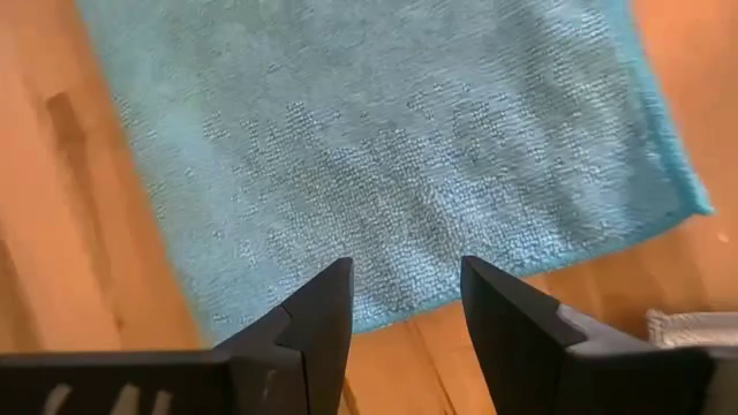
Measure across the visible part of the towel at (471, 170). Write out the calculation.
Actual size ≈ 22.2 cm
Edge pixels: (140, 170), (692, 170)
Apparent size = 692 - 140 = 552 px
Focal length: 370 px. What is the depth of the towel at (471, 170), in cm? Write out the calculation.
Distance = focal length · actual size / apparent size = 370 · 22.2 / 552 = 14.9 cm
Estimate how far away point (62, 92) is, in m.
0.171
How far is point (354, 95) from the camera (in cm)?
15.2
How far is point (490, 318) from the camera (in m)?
0.084
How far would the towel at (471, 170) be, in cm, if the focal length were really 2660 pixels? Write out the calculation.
Distance = focal length · actual size / apparent size = 2660 · 22.2 / 552 = 107.0 cm
